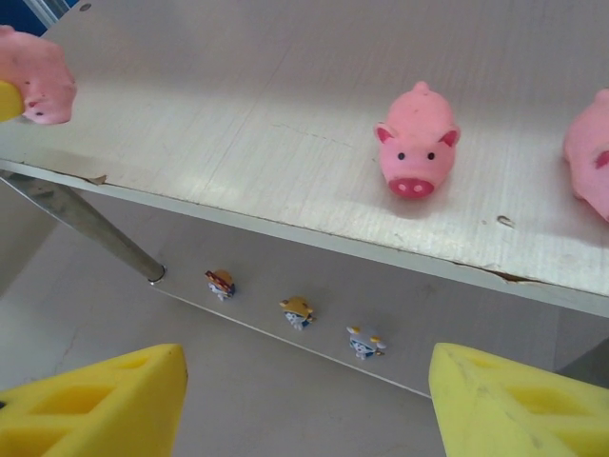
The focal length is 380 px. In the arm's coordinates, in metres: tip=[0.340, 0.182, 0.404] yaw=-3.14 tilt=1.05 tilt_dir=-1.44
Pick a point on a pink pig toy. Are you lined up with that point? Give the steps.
Pink pig toy: pixel (420, 135)
Spot straight below the gripper: (379, 442)
Offset right in the image ≈ 0.041 m
Offset up in the image ≈ 0.087 m
Image right, in the arm's axes = (cos(yaw), sin(yaw)) = (cos(-3.14), sin(-3.14)) = (-1.000, -0.002)
Image up, in the arm's axes = (-sin(yaw), cos(yaw)) = (0.002, -1.000)
Move = offset right × image right + offset up × image up = 0.041 × (-1.000, -0.002) + 0.087 × (0.002, -1.000) = (-0.041, -0.087) m
Target = tip + move = (0.340, 0.182) + (-0.041, -0.087) = (0.299, 0.095) m
Distance to move = √((-0.041)² + (-0.087)²) = 0.096 m
Lined up (within 0.02 m)? 0.096 ≥ 0.02, so no
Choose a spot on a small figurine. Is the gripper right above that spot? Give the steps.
Small figurine: pixel (299, 314)
Spot straight below the gripper: (379, 442)
Offset right in the image ≈ -0.071 m
Offset up in the image ≈ 0.117 m
Image right, in the arm's axes = (cos(yaw), sin(yaw)) = (cos(-3.14), sin(-3.14)) = (-1.000, -0.002)
Image up, in the arm's axes = (-sin(yaw), cos(yaw)) = (0.002, -1.000)
Move = offset right × image right + offset up × image up = -0.071 × (-1.000, -0.002) + 0.117 × (0.002, -1.000) = (0.071, -0.117) m
Target = tip + move = (0.340, 0.182) + (0.071, -0.117) = (0.411, 0.065) m
Distance to move = √(0.071² + (-0.117)²) = 0.137 m
Lined up (within 0.02 m)? 0.137 ≥ 0.02, so no
